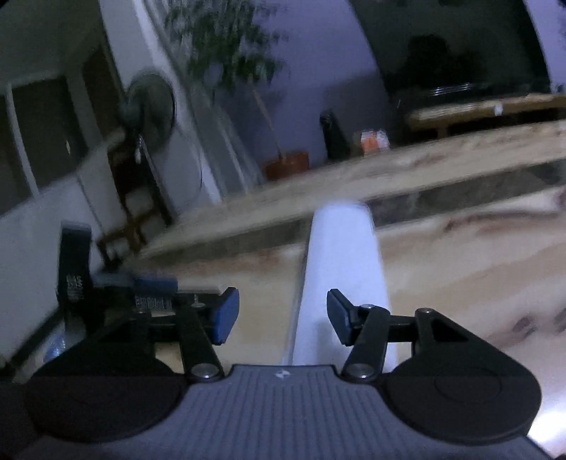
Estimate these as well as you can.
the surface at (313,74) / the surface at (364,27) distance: 18.1in.
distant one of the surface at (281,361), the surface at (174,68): The surface at (174,68).
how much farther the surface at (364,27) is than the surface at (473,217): 26.4in.
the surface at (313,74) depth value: 52.4in.
